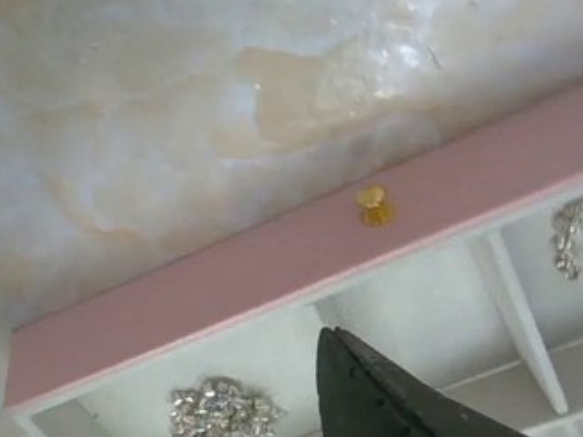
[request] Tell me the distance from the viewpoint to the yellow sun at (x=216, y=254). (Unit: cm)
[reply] There isn't a yellow sun in this view.
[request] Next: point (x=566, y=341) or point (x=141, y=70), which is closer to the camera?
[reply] point (x=141, y=70)
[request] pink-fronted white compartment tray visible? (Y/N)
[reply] Y
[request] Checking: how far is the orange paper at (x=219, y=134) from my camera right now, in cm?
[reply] I can't see the orange paper here.
